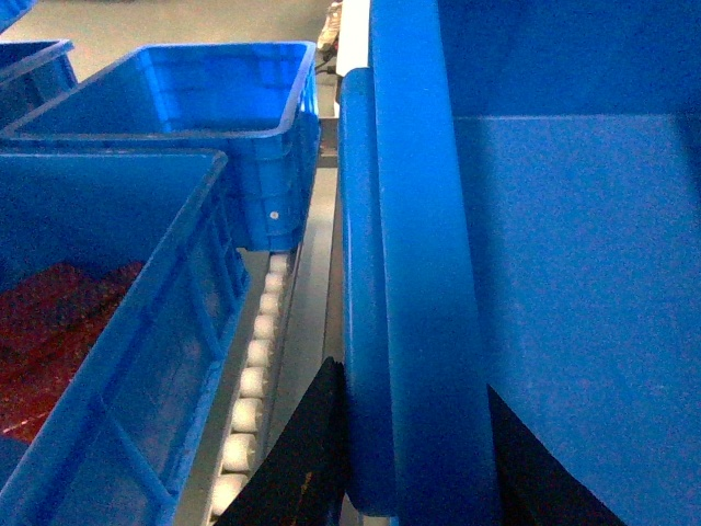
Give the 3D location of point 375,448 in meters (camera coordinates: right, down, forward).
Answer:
(0.003, 0.032, 0.080)

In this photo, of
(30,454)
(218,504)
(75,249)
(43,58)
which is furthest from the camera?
(43,58)

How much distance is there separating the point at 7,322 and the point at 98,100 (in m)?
0.381

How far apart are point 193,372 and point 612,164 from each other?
13.60 inches

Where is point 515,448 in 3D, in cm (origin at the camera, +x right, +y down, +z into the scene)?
(2.4, 2.8, 6.8)

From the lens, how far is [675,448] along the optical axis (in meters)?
0.223

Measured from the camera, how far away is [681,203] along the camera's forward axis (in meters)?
0.272

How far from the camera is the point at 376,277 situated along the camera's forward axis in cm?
8.5

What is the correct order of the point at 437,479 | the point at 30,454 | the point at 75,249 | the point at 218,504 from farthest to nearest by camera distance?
the point at 75,249
the point at 218,504
the point at 30,454
the point at 437,479

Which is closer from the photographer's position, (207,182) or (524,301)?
(524,301)

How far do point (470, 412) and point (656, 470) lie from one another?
0.694 feet

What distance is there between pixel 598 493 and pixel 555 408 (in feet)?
0.142

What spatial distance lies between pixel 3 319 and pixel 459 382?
1.719ft

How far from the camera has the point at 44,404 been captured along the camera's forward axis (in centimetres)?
36.7

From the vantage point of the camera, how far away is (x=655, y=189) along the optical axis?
0.871 ft

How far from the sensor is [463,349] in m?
0.069

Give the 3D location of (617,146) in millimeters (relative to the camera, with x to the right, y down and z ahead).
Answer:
(160, -78, 274)

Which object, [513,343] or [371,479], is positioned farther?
[513,343]

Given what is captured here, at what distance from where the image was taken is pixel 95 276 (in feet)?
1.707

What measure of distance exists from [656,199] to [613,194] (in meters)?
0.028

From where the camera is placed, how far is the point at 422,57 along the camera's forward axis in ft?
0.297

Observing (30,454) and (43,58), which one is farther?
(43,58)

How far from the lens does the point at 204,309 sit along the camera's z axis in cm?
37.9
